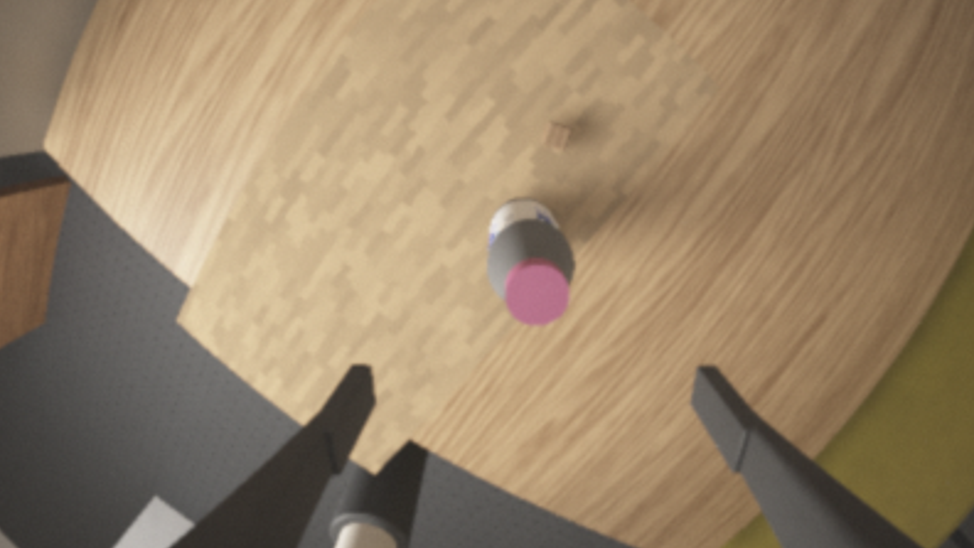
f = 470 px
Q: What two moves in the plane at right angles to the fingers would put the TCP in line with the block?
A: 22mm right, 80mm up
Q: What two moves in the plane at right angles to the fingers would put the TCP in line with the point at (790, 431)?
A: 301mm right, 217mm down
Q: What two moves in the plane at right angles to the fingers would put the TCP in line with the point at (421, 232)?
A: 81mm left, 6mm up
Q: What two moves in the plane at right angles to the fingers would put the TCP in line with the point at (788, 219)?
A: 240mm right, 18mm up
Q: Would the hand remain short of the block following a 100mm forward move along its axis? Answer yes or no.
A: Yes
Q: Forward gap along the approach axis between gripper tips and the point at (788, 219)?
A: 244mm
